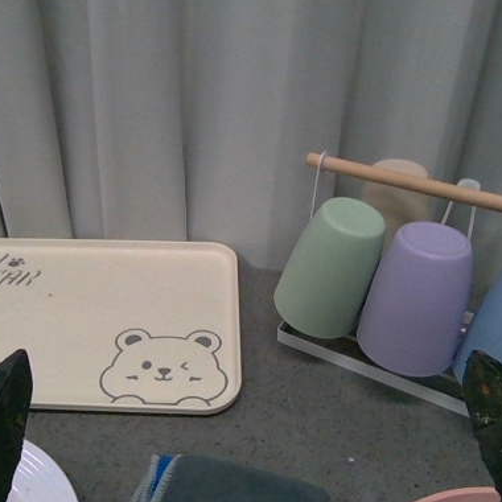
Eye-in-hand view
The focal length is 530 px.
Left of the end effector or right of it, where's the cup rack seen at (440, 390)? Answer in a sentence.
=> In the photo, the cup rack seen at (440, 390) is found to the right of the gripper.
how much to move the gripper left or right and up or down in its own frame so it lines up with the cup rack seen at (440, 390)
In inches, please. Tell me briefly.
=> It's 8.0 in to the right and 10.4 in down.
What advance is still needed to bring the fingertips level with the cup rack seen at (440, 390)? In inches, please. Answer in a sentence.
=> For the fingertips to be even with the cup rack seen at (440, 390), the arm must advance 10.0 in.
